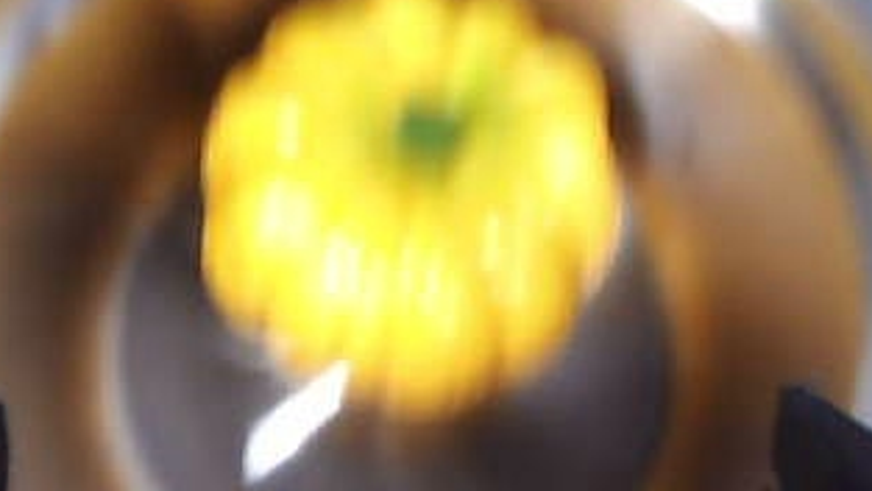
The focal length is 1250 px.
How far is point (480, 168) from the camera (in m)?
0.222
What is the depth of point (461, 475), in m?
0.248
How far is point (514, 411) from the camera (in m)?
0.257
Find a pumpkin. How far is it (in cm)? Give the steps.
Location: (408, 179)
Endpoints: (215, 106), (606, 269)
Size in the image = √((606 − 215)² + (269 − 106)²) = 424 px
Real size ≈ 7.8 cm
Depth = focal length × real size ÷ size in the image = 1250 × 7.8 ÷ 424 = 23.0 cm
